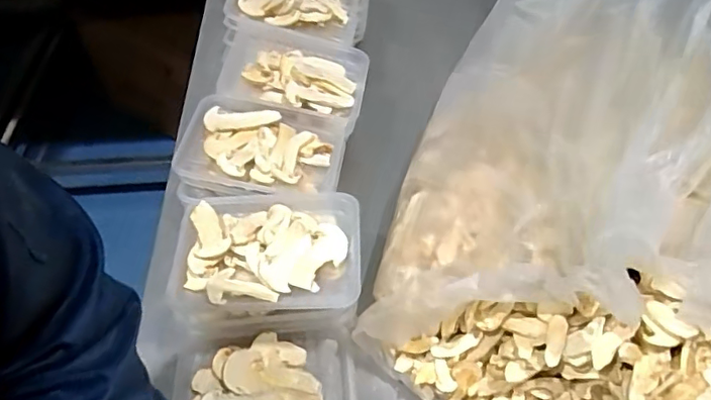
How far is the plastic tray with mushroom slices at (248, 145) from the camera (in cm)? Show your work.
Endpoints: (181, 138), (340, 168)
Real size ≈ 19.5 cm
Apparent size = √((340 - 181)² + (168 - 138)²) = 162 px
Focal length ≈ 570 px
Distance from the camera = focal length × real size / apparent size = 570 × 19.5 / 162 = 68.6 cm
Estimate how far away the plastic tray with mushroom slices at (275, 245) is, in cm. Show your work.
Endpoints: (175, 254), (359, 250)
Real size ≈ 19.0 cm
Apparent size = √((359 - 175)² + (254 - 250)²) = 184 px
Distance from the camera = focal length × real size / apparent size = 570 × 19.0 / 184 = 58.9 cm
